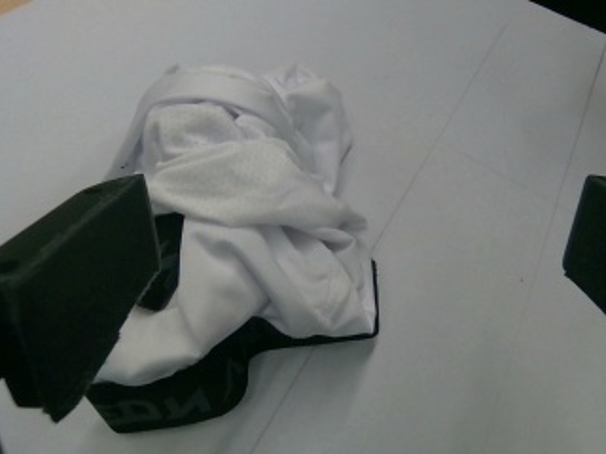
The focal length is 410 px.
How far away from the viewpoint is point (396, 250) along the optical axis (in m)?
0.235

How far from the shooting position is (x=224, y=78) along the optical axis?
0.566ft

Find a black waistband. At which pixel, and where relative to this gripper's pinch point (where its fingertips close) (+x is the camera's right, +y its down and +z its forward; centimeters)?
(169,401), offset (-6.3, 7.1, 5.2)

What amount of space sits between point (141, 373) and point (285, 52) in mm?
260

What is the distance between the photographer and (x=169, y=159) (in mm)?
154

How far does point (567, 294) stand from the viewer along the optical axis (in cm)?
23.2

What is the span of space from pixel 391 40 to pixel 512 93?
0.109m

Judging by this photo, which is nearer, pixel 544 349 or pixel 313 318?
pixel 313 318

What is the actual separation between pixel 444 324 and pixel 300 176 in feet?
0.391

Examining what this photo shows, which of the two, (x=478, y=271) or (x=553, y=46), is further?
(x=553, y=46)

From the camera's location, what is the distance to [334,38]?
13.07 inches

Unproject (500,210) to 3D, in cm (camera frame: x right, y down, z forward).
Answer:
(12.9, -1.1, 25.9)

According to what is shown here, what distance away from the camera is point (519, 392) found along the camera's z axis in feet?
0.654

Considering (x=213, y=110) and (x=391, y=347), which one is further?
(x=391, y=347)

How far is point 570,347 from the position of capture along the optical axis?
0.215m

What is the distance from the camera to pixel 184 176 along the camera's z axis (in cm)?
14.7

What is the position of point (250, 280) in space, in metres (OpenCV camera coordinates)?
(-0.018, 0.019, 0.145)

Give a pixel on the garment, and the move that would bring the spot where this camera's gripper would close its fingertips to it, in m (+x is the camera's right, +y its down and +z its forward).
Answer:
(247, 216), offset (-0.032, 0.001, 0.037)

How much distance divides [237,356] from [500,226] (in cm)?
18.0
